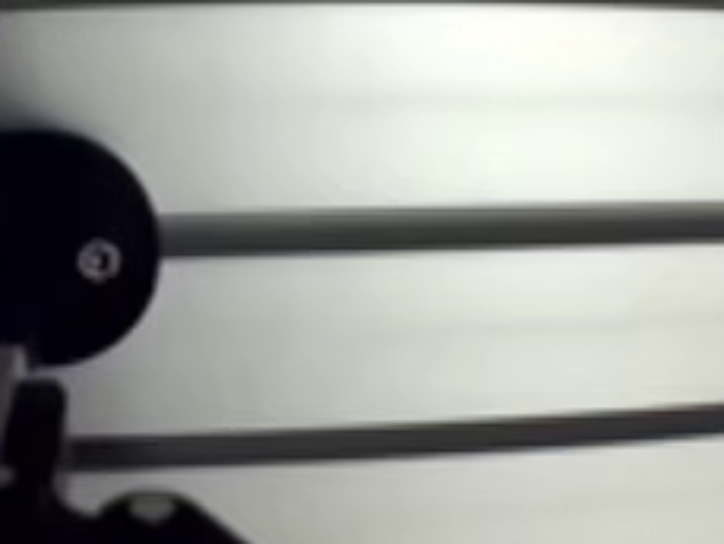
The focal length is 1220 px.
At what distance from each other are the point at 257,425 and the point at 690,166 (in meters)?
0.105

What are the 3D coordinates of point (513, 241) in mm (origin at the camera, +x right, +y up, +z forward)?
(31, 6, 246)

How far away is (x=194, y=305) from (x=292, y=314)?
0.020 metres

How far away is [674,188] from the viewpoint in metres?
0.244

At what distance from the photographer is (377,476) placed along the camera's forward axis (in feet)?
0.865

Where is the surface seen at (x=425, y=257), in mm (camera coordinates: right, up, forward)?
(12, 3, 241)

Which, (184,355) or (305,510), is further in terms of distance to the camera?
(305,510)

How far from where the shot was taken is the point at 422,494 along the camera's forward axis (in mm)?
268

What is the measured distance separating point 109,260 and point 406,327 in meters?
0.064

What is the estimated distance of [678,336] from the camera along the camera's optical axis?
26.1 centimetres

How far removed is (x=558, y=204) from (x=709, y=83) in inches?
1.58

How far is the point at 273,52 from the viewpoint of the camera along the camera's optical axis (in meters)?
0.216

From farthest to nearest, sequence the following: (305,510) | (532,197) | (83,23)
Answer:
1. (305,510)
2. (532,197)
3. (83,23)

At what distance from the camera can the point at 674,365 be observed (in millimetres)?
265

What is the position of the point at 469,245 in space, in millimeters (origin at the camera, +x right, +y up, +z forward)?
(22, 5, 243)

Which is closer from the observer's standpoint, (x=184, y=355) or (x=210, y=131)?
(x=210, y=131)

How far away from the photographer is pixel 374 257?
0.785 ft

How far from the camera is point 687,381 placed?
0.267 m

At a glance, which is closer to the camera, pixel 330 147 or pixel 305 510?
pixel 330 147

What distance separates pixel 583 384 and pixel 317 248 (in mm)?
68

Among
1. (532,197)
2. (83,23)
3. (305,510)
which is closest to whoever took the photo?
(83,23)

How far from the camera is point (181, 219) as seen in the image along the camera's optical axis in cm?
23.2
